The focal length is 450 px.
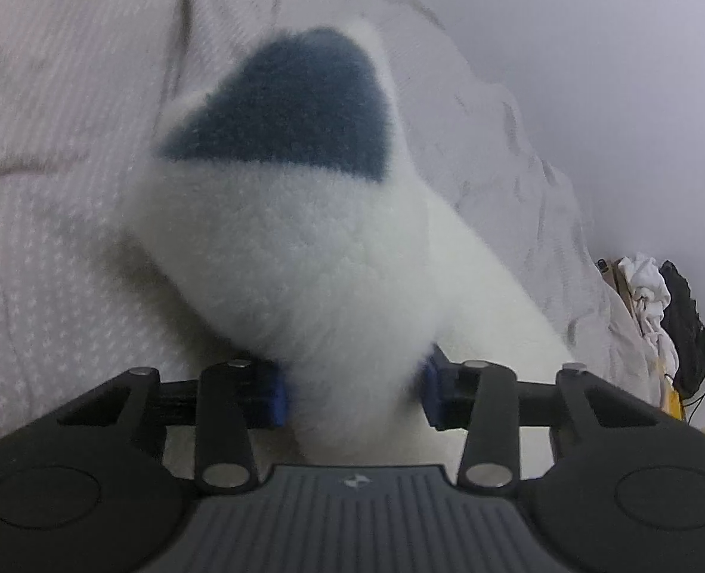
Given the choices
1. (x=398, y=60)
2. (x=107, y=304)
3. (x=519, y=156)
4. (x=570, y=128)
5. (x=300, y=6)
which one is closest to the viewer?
(x=107, y=304)

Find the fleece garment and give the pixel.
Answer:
(300, 246)

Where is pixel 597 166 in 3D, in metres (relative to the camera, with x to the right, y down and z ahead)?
(0.690, -0.328, 1.103)

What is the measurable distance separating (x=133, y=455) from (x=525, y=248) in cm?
52.5

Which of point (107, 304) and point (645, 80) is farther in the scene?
point (645, 80)

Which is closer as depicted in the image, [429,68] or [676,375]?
[429,68]

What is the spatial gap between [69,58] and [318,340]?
206 millimetres

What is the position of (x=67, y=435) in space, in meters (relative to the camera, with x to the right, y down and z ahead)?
(-0.050, 0.027, 0.065)

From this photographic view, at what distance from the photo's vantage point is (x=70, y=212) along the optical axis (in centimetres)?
16.8

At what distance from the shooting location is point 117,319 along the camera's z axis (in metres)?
0.169

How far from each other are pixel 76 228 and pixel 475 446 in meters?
0.178

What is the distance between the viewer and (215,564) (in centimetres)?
4.7

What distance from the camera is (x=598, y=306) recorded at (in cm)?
69.9

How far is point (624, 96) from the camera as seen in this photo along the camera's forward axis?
0.963 m

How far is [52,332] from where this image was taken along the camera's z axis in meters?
0.145

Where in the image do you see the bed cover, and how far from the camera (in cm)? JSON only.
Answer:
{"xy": [2, 163], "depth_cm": 14.6}

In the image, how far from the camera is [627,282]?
1.128 m

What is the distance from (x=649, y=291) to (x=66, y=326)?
133.4 cm

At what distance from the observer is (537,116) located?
1.105m
